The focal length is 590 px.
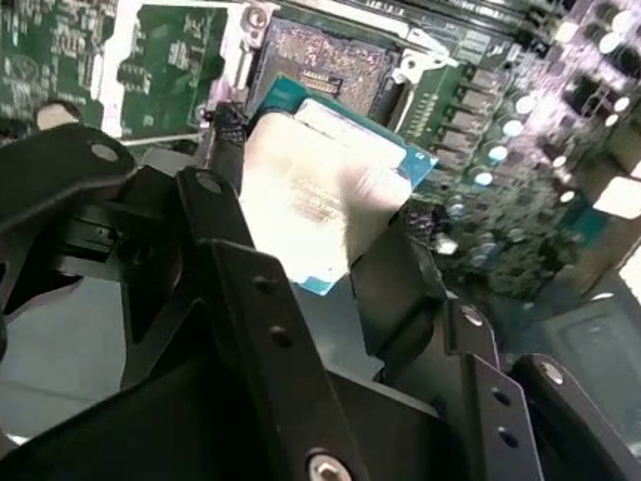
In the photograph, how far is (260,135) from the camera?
0.450 feet

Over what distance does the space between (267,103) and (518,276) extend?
248 millimetres

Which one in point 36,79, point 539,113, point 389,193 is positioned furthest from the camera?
point 539,113

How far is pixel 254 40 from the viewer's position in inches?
9.90

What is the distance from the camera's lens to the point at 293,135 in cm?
13.8

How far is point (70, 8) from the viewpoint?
0.243 metres

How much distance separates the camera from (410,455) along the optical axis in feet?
0.269

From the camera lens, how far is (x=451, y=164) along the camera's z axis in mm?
292

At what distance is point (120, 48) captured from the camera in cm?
20.9

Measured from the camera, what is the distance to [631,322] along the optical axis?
282mm

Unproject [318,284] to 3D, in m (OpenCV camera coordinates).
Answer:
(-0.001, 0.012, 0.168)

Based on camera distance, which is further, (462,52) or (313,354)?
(462,52)

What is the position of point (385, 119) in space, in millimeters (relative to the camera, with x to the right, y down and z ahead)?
(30, -57, 282)

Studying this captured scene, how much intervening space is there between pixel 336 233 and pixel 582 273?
207 mm

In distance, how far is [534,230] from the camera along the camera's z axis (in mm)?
326

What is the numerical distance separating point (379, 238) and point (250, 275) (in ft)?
0.251

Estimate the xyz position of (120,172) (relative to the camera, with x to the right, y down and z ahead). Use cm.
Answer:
(-3.4, -1.2, 9.8)

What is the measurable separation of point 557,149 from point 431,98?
2.73 inches

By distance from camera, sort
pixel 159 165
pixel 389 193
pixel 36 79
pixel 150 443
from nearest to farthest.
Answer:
pixel 150 443 → pixel 159 165 → pixel 389 193 → pixel 36 79

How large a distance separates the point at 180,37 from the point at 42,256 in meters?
0.183

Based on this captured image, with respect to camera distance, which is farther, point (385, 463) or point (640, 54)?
point (640, 54)

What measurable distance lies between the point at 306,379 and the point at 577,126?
261 mm

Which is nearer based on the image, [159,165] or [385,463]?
[385,463]
